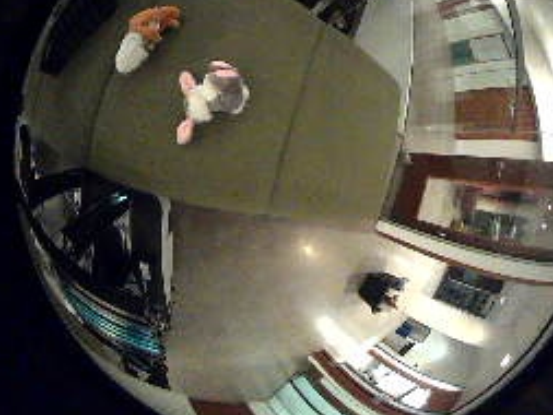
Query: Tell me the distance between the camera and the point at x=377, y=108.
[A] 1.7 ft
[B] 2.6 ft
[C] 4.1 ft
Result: A
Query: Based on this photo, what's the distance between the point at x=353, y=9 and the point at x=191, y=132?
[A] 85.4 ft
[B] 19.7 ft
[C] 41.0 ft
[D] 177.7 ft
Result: B
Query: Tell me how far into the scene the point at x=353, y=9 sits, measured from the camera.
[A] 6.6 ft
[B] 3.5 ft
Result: A
